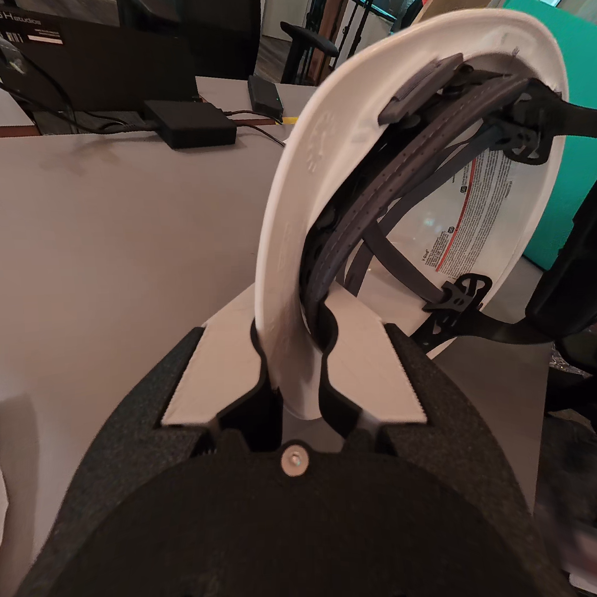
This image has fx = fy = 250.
which is nearer, point (x=332, y=378) or point (x=321, y=57) -> I'd say point (x=332, y=378).
How far is point (x=188, y=527) from me, looking through this camera in cm? -> 4.3 centimeters or so.
Compared with point (x=251, y=117), is point (x=243, y=171) farther from the camera? -> nope
Tell which is farther away: point (x=69, y=476) or point (x=247, y=300). -> That would be point (x=69, y=476).
Roughly how far is point (x=69, y=476) from point (x=251, y=117) in the actual scene in cm? -> Somewhere around 53.8 centimeters.
